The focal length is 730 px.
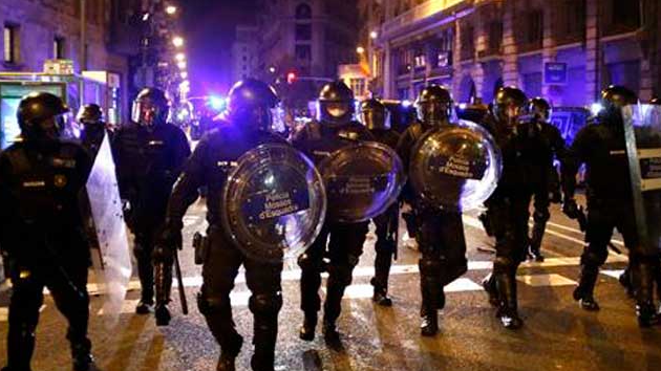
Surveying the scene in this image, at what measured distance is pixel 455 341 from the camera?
20.6 feet

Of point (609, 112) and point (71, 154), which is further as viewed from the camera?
point (609, 112)

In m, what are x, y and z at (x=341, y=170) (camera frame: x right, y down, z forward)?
(0.09, -0.13, 5.96)

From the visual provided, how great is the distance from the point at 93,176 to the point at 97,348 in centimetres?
164

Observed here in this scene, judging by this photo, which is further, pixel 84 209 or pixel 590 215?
pixel 590 215

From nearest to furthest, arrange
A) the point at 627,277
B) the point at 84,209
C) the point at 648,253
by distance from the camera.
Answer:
the point at 84,209, the point at 648,253, the point at 627,277

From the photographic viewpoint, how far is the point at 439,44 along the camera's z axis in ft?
162

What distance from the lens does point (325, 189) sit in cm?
561

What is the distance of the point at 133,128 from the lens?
294 inches

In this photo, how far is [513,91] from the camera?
7.17m

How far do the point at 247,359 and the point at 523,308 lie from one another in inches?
120

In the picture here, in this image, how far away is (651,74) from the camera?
2600cm

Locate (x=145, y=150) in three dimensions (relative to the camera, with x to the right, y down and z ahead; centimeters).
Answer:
(-187, -36, 734)

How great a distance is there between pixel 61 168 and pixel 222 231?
1308 millimetres

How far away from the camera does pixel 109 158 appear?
19.5 ft

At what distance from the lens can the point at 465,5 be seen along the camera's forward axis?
42.0 m

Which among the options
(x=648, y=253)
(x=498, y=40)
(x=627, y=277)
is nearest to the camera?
(x=648, y=253)

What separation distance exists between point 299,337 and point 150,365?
136 cm

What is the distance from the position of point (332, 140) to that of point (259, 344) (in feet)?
6.14

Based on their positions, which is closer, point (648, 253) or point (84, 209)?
point (84, 209)

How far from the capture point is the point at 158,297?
6394 mm

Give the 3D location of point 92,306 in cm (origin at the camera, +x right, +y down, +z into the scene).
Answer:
(-249, 127, 766)

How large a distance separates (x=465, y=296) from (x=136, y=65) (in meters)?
34.6
